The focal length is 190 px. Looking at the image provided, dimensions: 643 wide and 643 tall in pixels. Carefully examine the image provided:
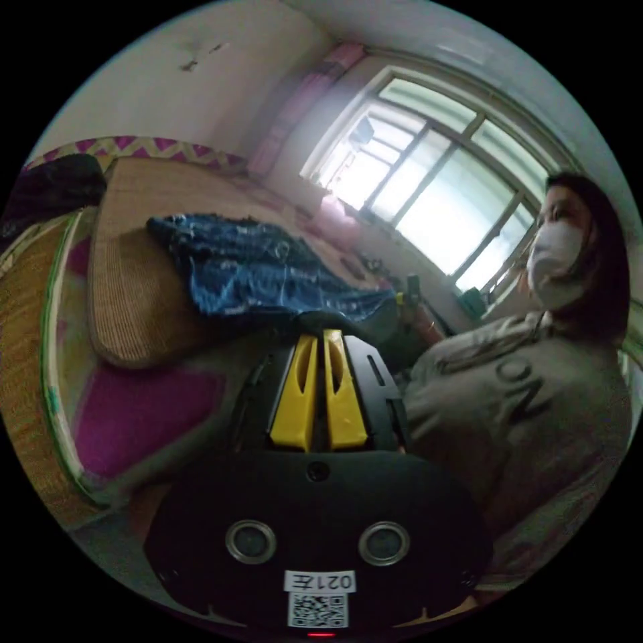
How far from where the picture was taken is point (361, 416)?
0.070m

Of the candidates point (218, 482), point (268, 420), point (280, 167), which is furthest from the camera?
point (280, 167)

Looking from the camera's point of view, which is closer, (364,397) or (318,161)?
(364,397)

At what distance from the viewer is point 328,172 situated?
169.8 cm

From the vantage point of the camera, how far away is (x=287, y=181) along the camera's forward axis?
5.769 feet

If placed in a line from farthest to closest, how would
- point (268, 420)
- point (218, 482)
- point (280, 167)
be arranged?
point (280, 167) → point (268, 420) → point (218, 482)

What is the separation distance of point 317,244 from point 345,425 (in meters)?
1.226

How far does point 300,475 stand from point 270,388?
0.138 feet

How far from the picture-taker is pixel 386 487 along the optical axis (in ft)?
0.136

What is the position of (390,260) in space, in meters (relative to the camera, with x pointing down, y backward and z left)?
(-0.650, -1.706, -0.648)

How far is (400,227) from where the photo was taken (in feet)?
5.318

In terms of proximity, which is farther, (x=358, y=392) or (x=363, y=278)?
(x=363, y=278)

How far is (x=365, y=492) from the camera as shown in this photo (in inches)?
1.60

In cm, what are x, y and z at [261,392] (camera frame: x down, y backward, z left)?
(2.8, -7.8, 2.7)

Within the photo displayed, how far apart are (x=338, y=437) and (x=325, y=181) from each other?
2.376 meters

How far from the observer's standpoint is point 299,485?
0.043 metres

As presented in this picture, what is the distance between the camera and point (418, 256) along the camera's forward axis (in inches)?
63.77

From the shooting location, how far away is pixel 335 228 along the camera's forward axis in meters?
1.354

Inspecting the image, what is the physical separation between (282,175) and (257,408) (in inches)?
97.55

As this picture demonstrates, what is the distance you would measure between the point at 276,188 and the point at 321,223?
106.1 centimetres

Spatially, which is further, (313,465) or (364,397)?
(364,397)

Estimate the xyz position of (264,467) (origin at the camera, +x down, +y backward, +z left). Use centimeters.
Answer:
(4.2, -4.7, 1.8)
